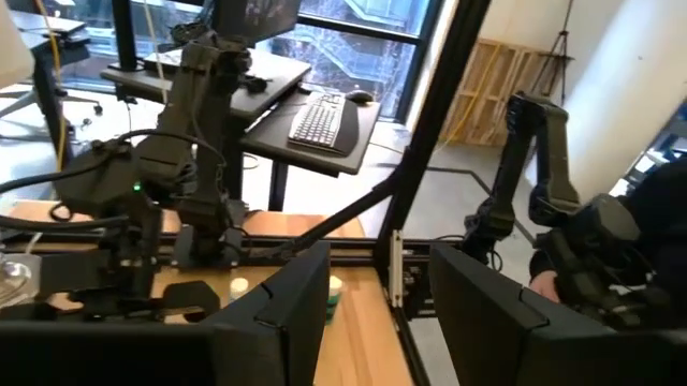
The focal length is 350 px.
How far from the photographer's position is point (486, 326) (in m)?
0.07

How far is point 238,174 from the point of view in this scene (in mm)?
1061

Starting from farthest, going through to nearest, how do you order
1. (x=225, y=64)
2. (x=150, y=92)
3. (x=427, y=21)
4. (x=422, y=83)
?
(x=422, y=83) > (x=427, y=21) > (x=150, y=92) > (x=225, y=64)

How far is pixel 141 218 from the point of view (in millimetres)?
350

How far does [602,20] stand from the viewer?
3002 millimetres

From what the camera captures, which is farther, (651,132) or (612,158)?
(612,158)

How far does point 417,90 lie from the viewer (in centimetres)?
354.8

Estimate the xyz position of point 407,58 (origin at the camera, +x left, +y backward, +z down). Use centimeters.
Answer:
(-61.1, -349.4, -139.5)

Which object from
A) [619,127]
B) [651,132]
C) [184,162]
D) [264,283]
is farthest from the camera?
[619,127]

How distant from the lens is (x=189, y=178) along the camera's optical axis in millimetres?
421

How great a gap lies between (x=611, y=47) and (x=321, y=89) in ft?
9.56

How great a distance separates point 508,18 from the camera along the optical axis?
3.08m

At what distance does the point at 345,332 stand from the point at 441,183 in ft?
8.21

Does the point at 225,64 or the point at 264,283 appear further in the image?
the point at 225,64

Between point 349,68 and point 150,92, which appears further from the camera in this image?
point 349,68

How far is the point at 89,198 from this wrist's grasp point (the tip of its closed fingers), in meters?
0.31

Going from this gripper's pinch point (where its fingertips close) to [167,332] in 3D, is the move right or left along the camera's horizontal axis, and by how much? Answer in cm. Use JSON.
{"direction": "left", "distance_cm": 2.8}

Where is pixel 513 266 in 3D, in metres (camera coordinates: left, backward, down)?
(-1.079, -2.234, 0.453)

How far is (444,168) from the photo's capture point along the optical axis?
3140mm

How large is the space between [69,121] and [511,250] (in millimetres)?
3021

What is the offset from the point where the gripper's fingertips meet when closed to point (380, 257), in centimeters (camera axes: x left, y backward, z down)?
(-6.3, -64.5, 11.4)

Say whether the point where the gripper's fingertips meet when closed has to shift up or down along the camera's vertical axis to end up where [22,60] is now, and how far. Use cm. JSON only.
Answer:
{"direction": "up", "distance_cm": 16.8}

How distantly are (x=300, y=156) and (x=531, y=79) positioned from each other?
3.30 meters

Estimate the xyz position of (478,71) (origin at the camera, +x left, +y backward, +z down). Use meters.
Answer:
(-1.253, -3.294, -1.195)

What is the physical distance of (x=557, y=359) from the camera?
50 millimetres

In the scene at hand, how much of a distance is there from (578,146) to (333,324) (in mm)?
3320

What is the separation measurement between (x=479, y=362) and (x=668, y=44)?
3499 millimetres
